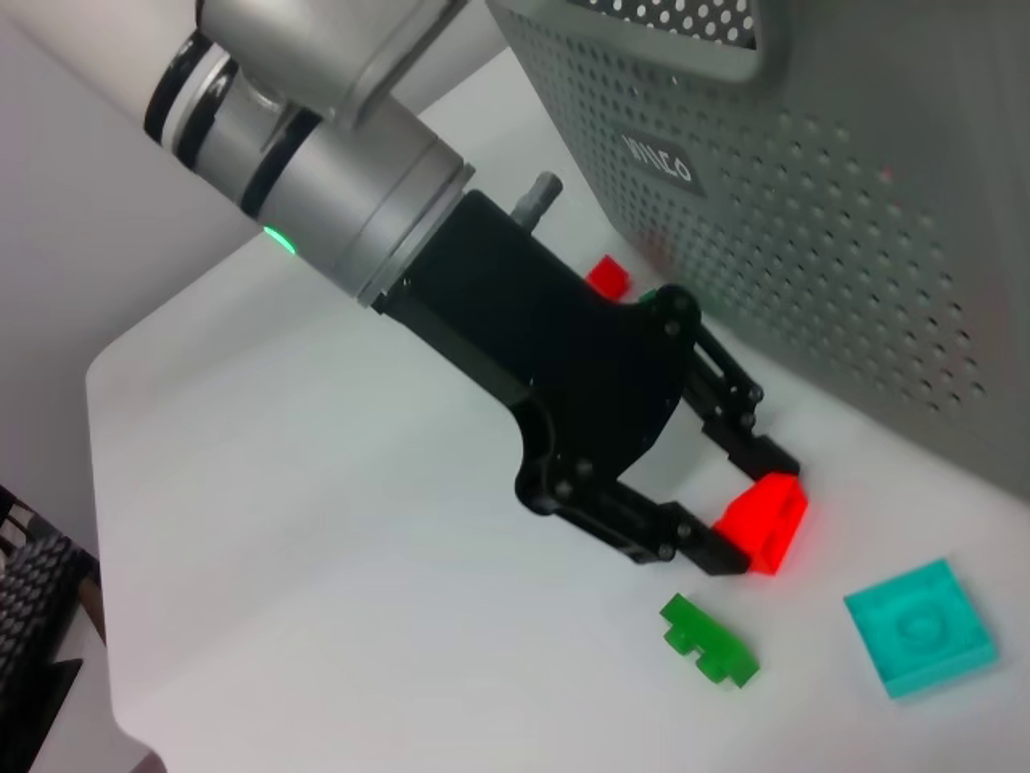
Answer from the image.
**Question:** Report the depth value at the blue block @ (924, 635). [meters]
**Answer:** Its depth is about 0.277m.

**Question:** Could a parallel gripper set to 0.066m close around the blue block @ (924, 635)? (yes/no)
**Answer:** Yes

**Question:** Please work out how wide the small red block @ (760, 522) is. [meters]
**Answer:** Looks like 0.021m.

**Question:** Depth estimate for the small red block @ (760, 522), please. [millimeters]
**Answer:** 326mm.

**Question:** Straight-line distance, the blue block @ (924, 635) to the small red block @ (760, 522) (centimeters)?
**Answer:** Close to 6.5cm.

